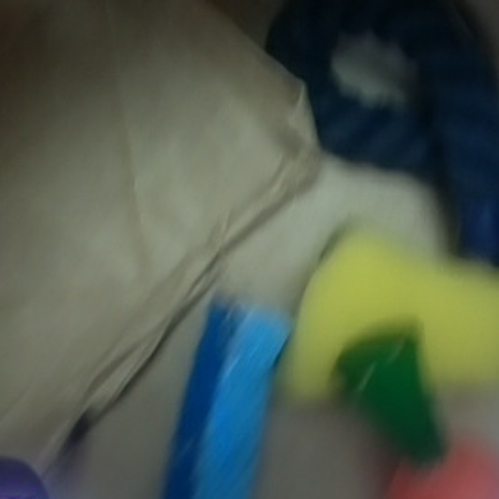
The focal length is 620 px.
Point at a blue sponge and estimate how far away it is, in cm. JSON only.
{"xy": [218, 438], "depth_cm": 14.7}
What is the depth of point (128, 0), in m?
0.17
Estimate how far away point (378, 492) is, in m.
0.17
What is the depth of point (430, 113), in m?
0.16
